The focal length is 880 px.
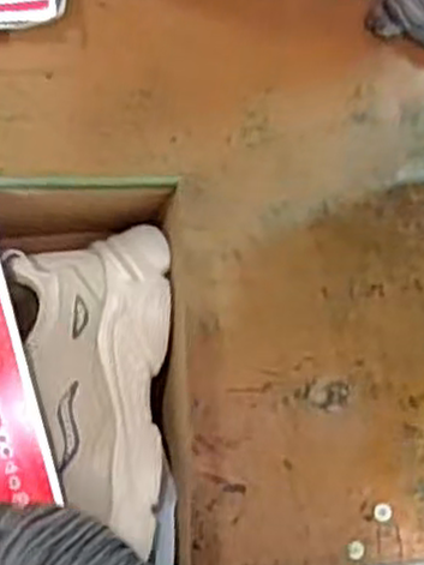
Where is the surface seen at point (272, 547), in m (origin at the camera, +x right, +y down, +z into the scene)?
(0.049, 0.212, 0.690)

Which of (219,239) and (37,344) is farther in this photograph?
(219,239)

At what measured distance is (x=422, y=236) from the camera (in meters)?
0.776

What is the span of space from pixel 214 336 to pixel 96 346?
5.98 inches

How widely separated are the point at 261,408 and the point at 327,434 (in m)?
0.059

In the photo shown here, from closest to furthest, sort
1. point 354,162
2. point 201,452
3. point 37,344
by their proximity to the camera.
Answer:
point 37,344 < point 201,452 < point 354,162

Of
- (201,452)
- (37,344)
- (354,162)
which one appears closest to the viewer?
(37,344)

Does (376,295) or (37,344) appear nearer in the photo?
(37,344)

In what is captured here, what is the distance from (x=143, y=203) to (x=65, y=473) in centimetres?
18.9

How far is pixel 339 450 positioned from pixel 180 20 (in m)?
0.369

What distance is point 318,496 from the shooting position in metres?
0.706

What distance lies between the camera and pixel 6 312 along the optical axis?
55.2 centimetres

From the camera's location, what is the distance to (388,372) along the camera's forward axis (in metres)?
0.745

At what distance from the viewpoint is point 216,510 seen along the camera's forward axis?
685 mm

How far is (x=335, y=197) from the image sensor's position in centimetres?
75.2

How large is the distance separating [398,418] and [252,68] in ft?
1.013

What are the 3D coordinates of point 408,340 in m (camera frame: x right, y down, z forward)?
(0.161, 0.051, 0.758)

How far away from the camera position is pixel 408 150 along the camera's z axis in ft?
2.563

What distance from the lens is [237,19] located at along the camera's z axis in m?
0.770

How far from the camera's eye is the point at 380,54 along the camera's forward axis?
2.593 feet

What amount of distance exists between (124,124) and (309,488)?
1.075ft

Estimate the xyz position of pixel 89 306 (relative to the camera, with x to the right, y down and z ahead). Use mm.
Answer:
(-82, 16, 588)

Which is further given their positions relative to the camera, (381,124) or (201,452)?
(381,124)
